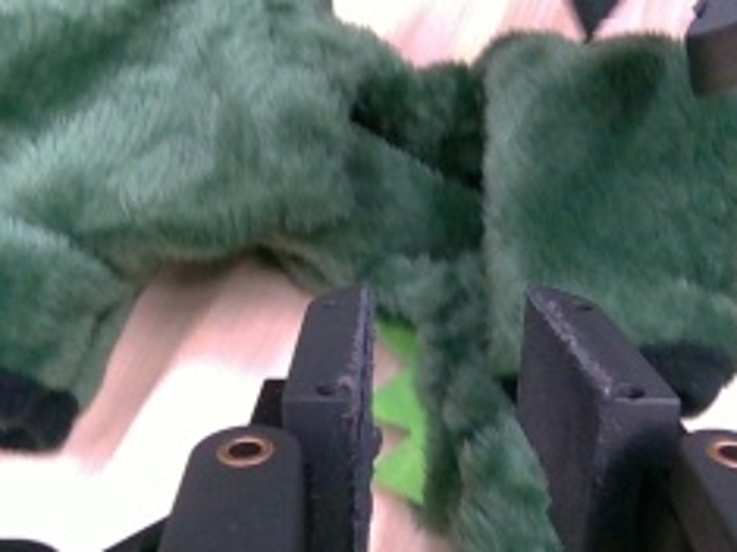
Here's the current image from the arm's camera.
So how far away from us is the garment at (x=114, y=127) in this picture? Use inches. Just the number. 6.0
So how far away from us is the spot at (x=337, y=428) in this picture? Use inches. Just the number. 2.8
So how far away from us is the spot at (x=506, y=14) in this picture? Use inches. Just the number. 9.4
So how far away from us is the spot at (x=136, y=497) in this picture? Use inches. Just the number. 6.3
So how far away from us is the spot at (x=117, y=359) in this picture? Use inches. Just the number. 6.9
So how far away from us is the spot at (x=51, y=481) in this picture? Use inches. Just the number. 6.3
